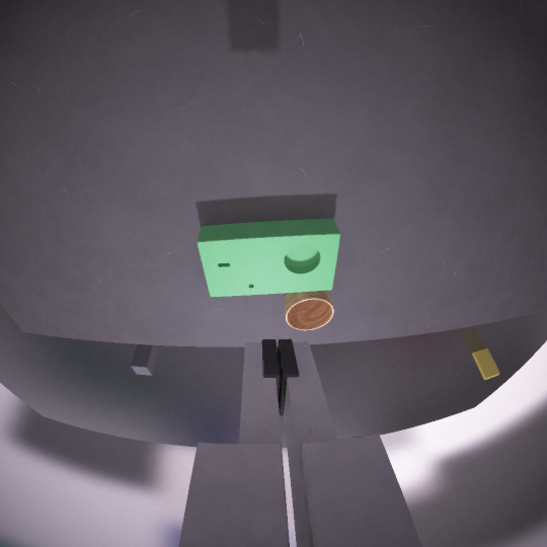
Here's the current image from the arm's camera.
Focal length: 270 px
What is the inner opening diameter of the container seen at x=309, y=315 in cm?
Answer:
4.8 cm.
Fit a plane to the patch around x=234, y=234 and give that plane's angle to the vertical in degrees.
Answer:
2 deg.
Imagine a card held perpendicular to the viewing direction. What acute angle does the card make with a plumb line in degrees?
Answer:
50 deg.
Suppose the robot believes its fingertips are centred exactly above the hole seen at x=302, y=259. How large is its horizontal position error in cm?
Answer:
4.0 cm.
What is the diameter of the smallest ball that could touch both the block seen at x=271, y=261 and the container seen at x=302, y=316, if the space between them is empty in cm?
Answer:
0.4 cm.
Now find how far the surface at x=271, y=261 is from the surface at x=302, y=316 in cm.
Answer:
9.8 cm.
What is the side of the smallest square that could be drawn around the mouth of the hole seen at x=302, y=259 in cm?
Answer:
3.2 cm.
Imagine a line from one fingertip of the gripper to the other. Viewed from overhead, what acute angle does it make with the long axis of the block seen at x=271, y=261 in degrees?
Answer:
4 deg.
